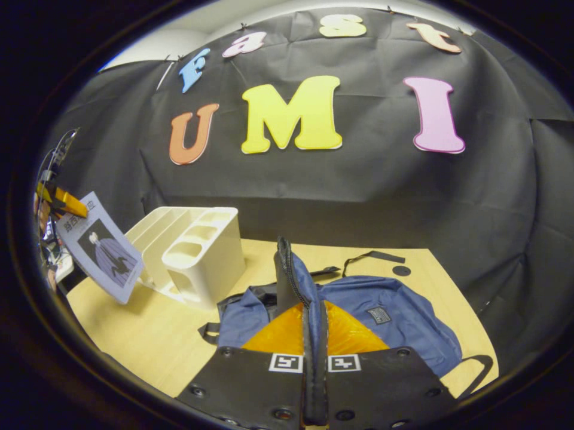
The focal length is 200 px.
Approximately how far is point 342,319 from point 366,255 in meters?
0.517

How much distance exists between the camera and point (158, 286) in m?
0.418

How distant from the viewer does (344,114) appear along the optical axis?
19.86 inches

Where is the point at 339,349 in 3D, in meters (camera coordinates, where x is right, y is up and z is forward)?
(0.023, -0.073, 0.070)

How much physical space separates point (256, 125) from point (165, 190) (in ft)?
2.002

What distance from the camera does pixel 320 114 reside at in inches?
20.97

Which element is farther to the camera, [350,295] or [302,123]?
[302,123]

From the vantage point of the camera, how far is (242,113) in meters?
0.640

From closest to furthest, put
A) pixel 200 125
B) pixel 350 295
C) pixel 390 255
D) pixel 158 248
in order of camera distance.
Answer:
pixel 350 295 < pixel 158 248 < pixel 390 255 < pixel 200 125

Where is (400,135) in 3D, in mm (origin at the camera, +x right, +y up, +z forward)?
(306, 266, 443)

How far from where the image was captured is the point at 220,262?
0.410 m

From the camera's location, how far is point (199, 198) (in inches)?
30.88

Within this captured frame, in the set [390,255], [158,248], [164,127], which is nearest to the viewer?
[158,248]

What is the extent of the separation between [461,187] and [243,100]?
0.827 m

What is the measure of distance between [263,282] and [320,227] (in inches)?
10.91

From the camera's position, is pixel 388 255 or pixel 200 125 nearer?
pixel 388 255

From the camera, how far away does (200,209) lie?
553 millimetres

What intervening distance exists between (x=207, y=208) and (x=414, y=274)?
0.631 m

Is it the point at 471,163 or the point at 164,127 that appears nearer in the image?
the point at 471,163

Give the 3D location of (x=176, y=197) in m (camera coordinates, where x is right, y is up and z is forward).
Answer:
(-0.538, 0.110, 0.845)

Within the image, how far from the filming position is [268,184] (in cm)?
64.9

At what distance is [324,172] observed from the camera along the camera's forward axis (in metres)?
0.570

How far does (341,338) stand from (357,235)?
0.561 metres
